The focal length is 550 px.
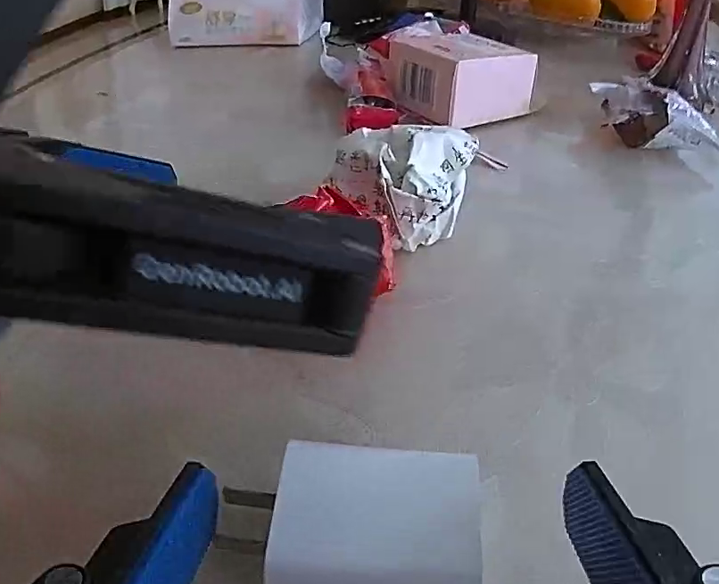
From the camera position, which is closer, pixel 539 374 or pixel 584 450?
pixel 584 450

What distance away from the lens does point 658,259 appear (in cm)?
22.5

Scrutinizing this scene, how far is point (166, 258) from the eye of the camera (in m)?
0.07

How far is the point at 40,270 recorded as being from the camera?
64 millimetres

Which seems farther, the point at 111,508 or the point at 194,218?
the point at 111,508

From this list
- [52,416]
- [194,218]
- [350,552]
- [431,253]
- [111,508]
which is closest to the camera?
[194,218]

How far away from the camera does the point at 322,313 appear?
86 millimetres

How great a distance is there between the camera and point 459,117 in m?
0.31

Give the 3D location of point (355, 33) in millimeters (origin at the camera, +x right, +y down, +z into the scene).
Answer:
(-7, -256, 501)

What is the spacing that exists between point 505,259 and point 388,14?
0.42m

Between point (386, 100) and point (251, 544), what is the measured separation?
0.26 meters

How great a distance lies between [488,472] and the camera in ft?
0.47

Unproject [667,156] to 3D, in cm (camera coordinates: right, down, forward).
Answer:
(20.4, -9.4, 31.8)

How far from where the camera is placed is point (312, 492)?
0.11m

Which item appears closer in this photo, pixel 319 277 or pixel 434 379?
pixel 319 277

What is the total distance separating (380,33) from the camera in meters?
0.50

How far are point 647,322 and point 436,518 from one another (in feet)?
0.44

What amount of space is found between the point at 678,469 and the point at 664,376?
0.04 m

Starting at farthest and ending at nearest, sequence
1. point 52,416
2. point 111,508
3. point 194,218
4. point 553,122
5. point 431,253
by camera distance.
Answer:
point 553,122, point 431,253, point 52,416, point 111,508, point 194,218

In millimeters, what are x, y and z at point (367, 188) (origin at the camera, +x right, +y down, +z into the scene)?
(3, -38, 200)

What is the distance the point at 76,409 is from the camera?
6.20 inches

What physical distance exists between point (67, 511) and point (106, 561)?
0.07 metres

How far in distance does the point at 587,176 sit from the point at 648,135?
68 millimetres
